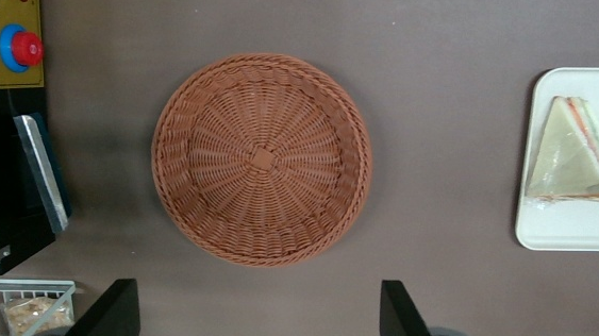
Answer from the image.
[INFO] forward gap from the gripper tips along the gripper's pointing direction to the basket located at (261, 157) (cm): 42.4
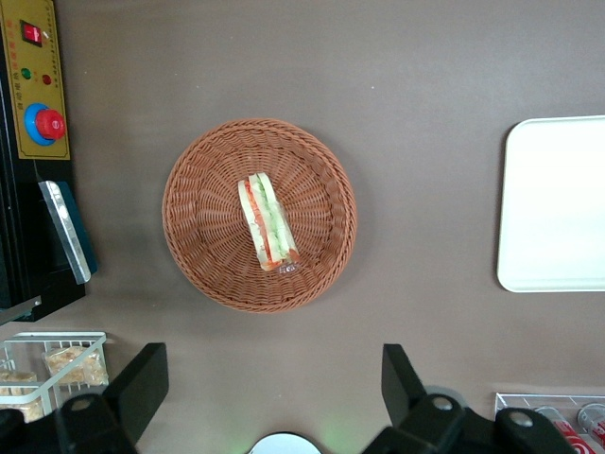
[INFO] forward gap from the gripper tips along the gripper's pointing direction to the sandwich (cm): 37.7
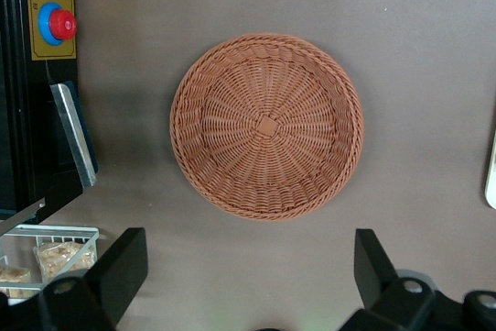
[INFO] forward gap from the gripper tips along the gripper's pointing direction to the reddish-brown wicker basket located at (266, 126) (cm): 41.3
